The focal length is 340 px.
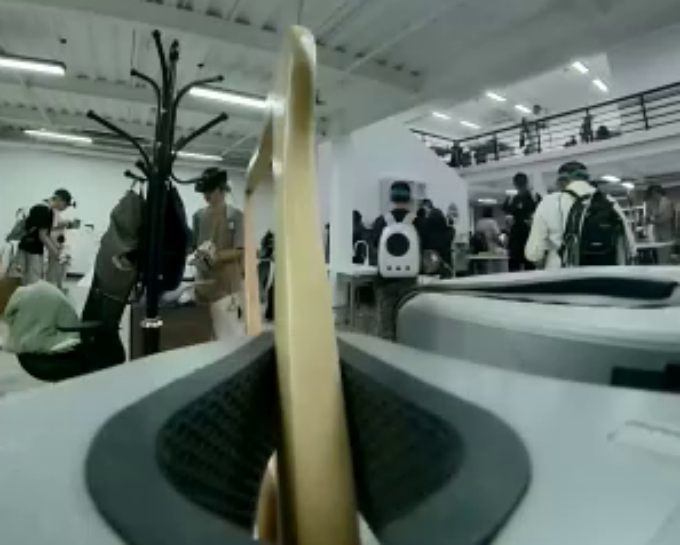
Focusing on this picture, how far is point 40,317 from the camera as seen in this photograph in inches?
65.23

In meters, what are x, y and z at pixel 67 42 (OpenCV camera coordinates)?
(-2.615, -2.049, 2.185)

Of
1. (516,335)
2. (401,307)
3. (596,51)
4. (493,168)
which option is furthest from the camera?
(493,168)

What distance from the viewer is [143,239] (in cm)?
84.6

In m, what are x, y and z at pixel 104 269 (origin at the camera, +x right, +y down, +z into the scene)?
(-0.650, 0.022, 0.853)

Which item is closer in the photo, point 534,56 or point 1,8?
point 1,8

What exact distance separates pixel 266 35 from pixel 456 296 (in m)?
3.13

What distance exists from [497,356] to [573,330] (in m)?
0.02

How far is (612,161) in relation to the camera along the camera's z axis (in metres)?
3.74

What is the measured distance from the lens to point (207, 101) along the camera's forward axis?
373.9 centimetres

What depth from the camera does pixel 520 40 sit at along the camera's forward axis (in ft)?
8.10

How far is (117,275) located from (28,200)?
525.2 centimetres

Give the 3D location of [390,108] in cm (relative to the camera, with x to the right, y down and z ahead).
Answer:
(66.2, -196.6, 390.4)

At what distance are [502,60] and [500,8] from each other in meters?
0.81

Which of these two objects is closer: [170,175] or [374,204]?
[170,175]

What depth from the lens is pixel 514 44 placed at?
256.0 cm

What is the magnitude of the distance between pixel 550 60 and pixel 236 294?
340.9 centimetres

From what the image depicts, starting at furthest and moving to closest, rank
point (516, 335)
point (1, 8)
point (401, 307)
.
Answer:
point (1, 8) → point (401, 307) → point (516, 335)

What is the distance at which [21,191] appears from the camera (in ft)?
12.85

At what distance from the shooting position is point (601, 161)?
150.62 inches

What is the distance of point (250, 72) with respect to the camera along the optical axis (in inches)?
128.07

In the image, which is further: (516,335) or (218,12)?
(218,12)

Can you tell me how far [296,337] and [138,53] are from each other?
3.89m
